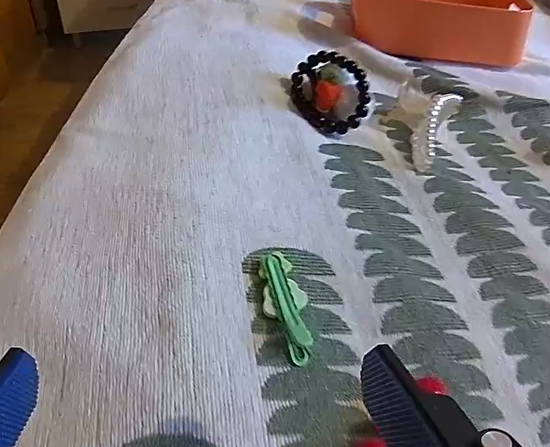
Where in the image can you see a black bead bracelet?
(329, 94)

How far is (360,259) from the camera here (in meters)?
0.230

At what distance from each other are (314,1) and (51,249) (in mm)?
447

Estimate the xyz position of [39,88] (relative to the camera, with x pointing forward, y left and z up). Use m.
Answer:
(1.216, 0.711, 0.428)

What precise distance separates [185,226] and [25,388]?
14.6 centimetres

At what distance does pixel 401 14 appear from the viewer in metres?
0.384

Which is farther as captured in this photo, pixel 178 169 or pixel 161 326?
pixel 178 169

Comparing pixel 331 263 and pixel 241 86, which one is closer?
pixel 331 263

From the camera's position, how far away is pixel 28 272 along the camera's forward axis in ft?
0.721

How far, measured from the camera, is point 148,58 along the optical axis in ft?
1.332

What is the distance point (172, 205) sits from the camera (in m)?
0.244

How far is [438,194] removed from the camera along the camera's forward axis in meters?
0.271

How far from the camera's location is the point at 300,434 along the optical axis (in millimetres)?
162

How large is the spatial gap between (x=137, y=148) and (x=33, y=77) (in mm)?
1270

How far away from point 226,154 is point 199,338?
0.424 feet

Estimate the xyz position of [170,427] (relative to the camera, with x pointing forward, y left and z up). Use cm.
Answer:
(15.6, 3.8, -7.8)

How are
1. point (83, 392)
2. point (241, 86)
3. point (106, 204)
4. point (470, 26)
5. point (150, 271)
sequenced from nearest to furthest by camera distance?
1. point (83, 392)
2. point (150, 271)
3. point (106, 204)
4. point (241, 86)
5. point (470, 26)

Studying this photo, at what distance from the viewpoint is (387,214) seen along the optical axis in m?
0.258

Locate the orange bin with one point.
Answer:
(437, 14)

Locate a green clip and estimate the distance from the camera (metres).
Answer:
(284, 305), 0.199 metres
